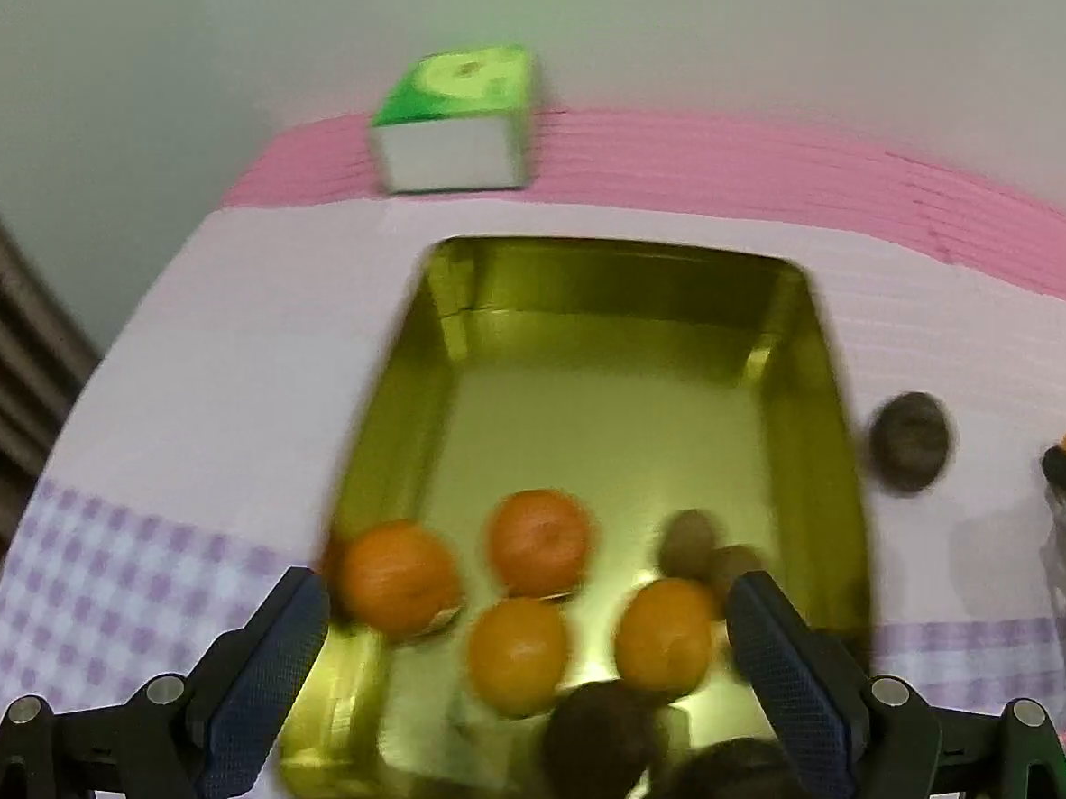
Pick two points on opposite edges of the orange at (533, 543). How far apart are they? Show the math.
True size ≈ 3.5 cm
Edge pixels: (488, 543), (592, 543)
Apparent size = 592 − 488 = 104 px
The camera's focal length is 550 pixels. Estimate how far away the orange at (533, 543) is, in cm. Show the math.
Distance from the camera = focal length × true size ÷ apparent size = 550 × 3.5 ÷ 104 = 18.5 cm
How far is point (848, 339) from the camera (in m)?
0.26
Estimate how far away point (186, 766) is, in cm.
5.2
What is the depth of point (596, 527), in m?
0.21
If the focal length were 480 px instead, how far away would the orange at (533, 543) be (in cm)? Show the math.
Distance from the camera = focal length × true size ÷ apparent size = 480 × 3.5 ÷ 104 = 16.2 cm
